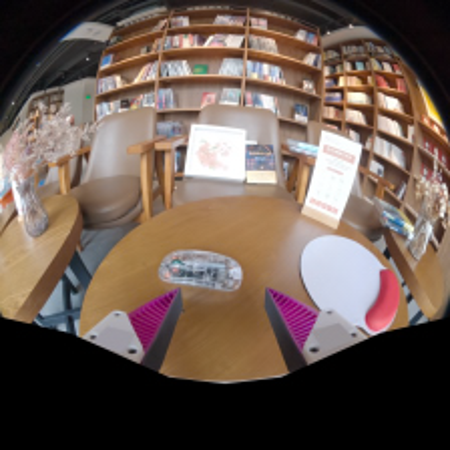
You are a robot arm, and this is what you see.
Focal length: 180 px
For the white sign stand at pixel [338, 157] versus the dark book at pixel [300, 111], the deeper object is the dark book.
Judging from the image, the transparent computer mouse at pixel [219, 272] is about 4.8 inches long.
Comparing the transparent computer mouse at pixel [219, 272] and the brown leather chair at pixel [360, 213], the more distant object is the brown leather chair.
